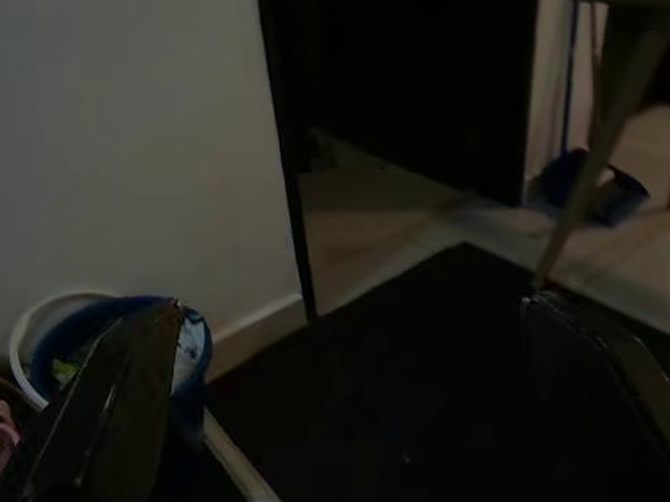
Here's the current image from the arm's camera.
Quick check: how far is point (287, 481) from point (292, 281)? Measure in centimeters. Around 44.3 cm
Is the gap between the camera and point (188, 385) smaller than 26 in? No
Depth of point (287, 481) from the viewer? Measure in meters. Around 1.018 m
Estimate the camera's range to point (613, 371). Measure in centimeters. Around 8.1 cm
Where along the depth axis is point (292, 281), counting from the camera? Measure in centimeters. Around 131.1 cm
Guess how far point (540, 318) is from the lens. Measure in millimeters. Around 105 mm
